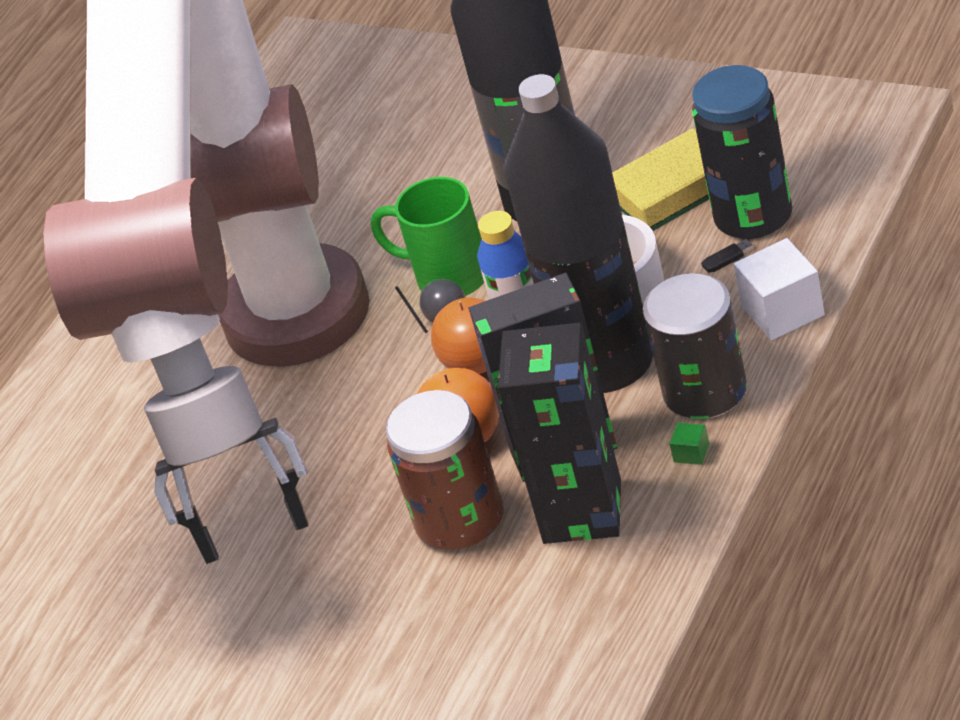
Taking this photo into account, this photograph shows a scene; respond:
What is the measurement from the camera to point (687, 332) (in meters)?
2.148

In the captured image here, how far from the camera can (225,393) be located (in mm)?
2016

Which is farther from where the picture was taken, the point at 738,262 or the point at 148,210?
the point at 738,262

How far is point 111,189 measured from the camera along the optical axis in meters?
1.994

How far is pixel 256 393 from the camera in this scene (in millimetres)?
2367

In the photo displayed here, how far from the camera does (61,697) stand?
84.52 inches

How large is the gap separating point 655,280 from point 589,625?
0.388 metres

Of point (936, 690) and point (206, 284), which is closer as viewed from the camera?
point (206, 284)

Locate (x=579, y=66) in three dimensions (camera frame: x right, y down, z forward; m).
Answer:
(0.101, -0.298, 2.621)

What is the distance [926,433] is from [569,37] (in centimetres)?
97.9

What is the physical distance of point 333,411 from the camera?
2.328 metres

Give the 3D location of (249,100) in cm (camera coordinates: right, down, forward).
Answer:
(-20.0, -22.5, 223.4)

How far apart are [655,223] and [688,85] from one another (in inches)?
8.46

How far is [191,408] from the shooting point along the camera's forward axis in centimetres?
200.6

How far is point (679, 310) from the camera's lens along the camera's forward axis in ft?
7.100

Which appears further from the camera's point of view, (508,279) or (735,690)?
(735,690)

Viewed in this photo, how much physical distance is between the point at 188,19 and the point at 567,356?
40.7 cm

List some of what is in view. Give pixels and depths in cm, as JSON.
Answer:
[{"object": "can", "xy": [695, 346], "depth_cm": 215.8}, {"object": "block", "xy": [689, 443], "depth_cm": 216.9}]
